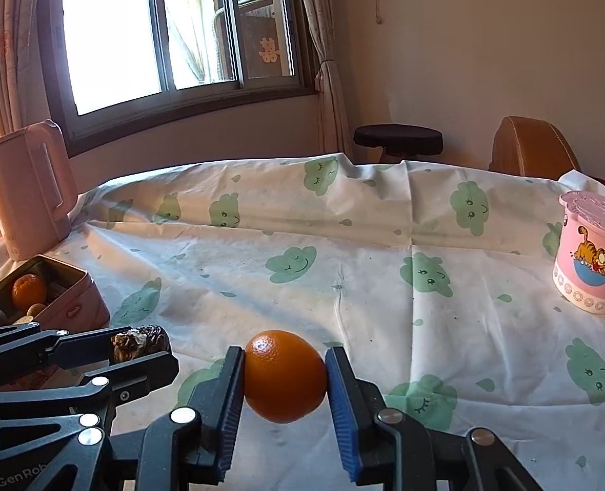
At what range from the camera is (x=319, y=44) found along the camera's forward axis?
194.4 centimetres

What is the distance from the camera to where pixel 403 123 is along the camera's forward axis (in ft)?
7.415

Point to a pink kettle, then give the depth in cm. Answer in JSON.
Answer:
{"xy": [28, 188], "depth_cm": 35.7}

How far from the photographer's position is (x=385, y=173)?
0.355 meters

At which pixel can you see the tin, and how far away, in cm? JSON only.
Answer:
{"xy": [75, 300], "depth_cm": 20.6}

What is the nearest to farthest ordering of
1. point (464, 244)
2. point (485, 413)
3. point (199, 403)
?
1. point (199, 403)
2. point (485, 413)
3. point (464, 244)

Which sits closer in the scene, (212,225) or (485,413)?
(485,413)

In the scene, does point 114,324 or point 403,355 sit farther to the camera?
point 114,324

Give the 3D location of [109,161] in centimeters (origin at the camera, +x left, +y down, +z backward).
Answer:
(79.9, -37.6, -111.5)

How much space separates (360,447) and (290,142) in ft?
7.046

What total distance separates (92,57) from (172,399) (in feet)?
4.870

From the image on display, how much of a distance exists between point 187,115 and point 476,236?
4.802 ft

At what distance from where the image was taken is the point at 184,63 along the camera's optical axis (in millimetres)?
1394

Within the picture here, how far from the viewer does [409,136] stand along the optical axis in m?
1.796

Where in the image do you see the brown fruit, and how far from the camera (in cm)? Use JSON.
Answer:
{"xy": [139, 341], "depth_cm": 14.4}

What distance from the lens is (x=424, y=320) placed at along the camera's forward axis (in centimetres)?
21.1

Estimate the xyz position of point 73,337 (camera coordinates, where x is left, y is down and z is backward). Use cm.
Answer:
(12.5, 4.8, -13.3)

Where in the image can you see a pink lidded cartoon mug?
(598,259)

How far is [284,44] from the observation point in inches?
77.44

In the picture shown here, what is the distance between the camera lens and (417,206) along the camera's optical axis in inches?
12.59

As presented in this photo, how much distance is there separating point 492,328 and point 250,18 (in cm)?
220.3
